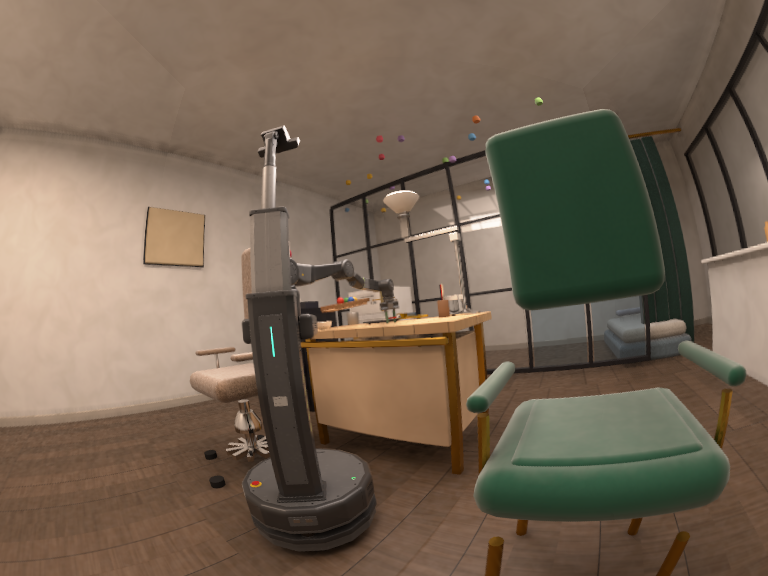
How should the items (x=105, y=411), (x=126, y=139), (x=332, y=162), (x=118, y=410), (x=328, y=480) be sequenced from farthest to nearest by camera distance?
(x=332, y=162) → (x=126, y=139) → (x=118, y=410) → (x=105, y=411) → (x=328, y=480)

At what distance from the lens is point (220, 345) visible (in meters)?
3.392

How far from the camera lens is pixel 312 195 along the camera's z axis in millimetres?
5157

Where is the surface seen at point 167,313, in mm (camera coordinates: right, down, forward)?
(-2587, 305, 2849)

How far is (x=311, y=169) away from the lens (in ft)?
14.156

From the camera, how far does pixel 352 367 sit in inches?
65.59

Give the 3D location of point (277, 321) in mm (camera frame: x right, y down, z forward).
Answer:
(-337, 106, 887)

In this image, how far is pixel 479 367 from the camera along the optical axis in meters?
1.756

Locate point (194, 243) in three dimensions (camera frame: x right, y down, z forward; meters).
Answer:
(-2.413, -0.567, 3.185)

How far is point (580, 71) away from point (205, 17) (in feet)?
12.151

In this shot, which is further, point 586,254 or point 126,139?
point 126,139

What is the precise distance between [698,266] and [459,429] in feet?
17.213

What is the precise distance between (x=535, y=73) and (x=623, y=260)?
2.990m

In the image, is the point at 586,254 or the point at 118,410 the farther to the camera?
the point at 118,410

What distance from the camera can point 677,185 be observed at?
3.038 meters

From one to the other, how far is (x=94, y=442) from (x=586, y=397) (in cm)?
318.5

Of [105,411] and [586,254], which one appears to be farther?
[105,411]

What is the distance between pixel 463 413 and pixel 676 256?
10.408ft

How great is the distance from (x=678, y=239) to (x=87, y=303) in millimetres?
6625

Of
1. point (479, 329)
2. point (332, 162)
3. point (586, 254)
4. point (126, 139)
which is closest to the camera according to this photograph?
point (586, 254)

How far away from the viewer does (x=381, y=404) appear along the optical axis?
1546 mm

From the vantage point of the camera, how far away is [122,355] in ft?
7.519

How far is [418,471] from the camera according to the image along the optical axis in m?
1.392
